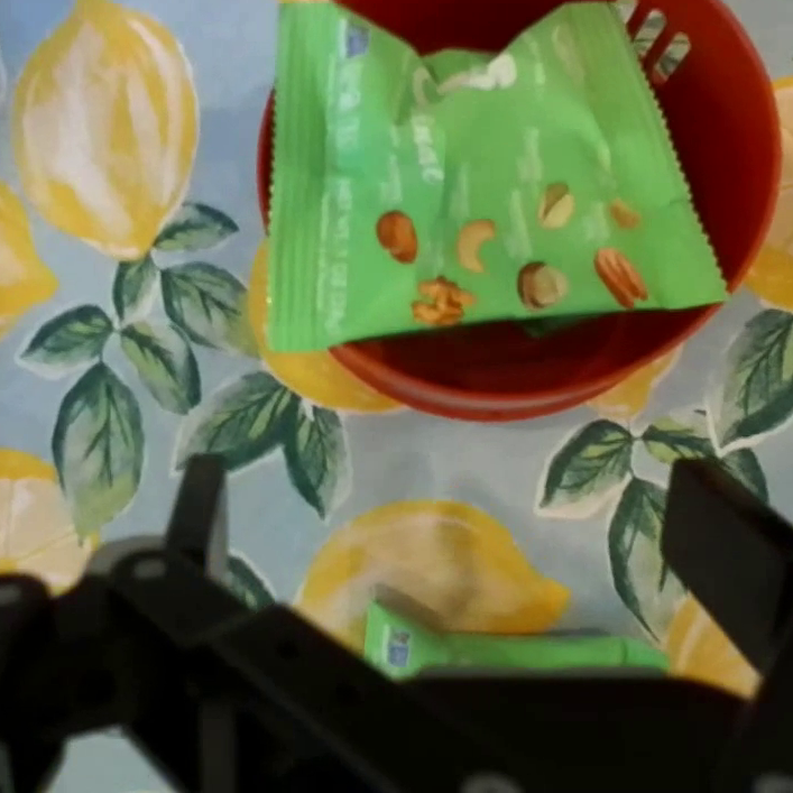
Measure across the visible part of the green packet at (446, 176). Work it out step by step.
Actual size ≈ 9.9 cm
Opposite edges: (273, 177), (684, 175)
Size in the image = √((684 − 273)² + (177 − 175)²) = 411 px
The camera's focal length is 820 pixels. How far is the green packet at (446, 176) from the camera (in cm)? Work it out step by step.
Depth = focal length × actual size / size in the image = 820 × 9.9 / 411 = 19.8 cm
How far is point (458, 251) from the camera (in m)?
0.188
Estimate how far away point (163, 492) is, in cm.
27.3
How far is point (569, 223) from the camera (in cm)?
19.1
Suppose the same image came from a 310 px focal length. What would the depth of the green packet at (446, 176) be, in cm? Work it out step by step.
Depth = focal length × actual size / size in the image = 310 × 9.9 / 411 = 7.5 cm
